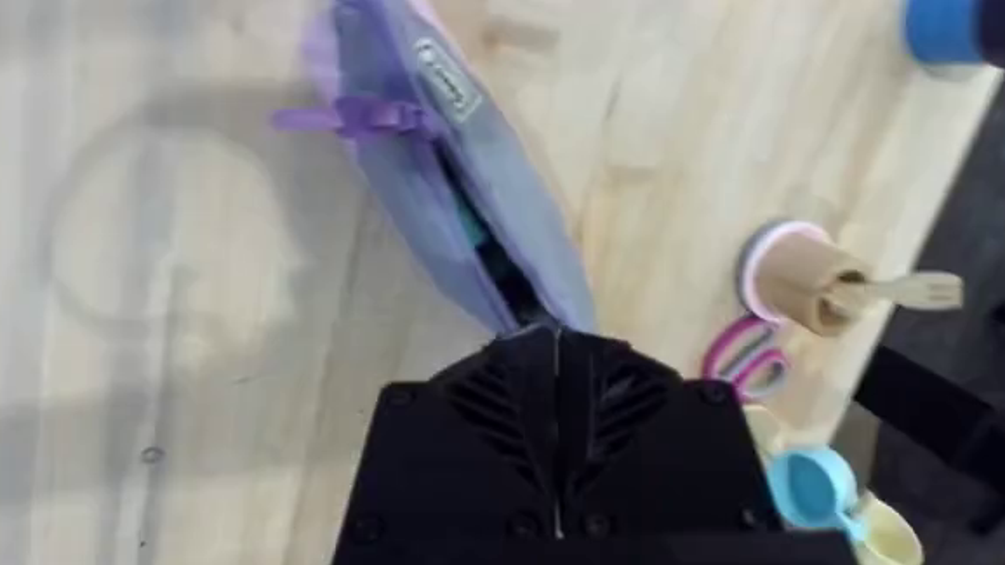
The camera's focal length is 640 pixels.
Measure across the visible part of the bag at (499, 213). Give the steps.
Actual size ≈ 19.9 cm
Edges: (328, 40), (592, 307)
Apparent size = √((592 - 328)² + (307 - 40)²) = 375 px
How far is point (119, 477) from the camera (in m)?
0.39
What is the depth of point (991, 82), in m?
0.50
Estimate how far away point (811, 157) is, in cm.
47.0
